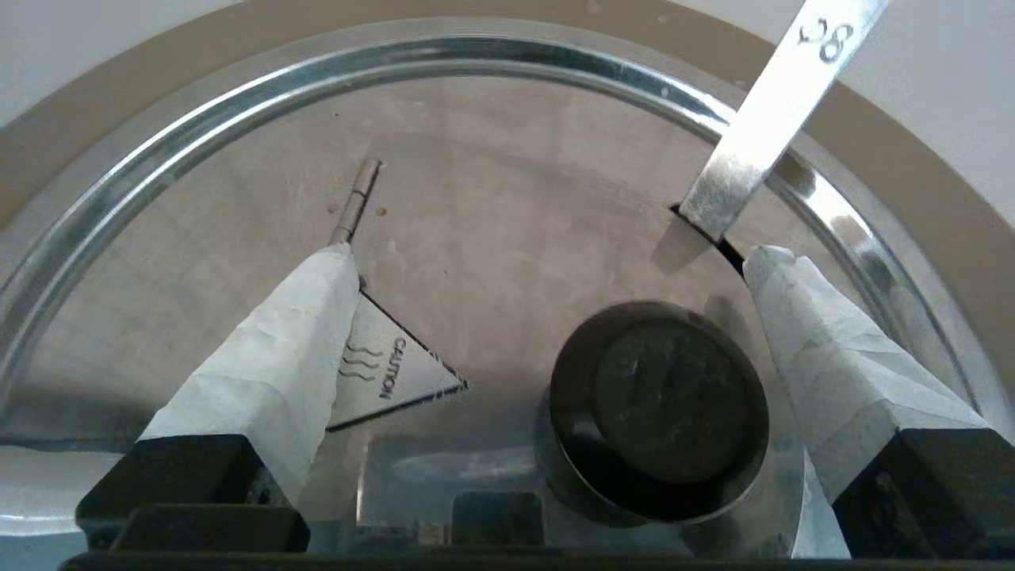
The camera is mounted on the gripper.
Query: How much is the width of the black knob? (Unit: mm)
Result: My estimate is 44 millimeters.
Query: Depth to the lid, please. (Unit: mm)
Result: The depth is 144 millimeters.
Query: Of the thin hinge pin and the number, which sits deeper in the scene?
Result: The thin hinge pin is farther.
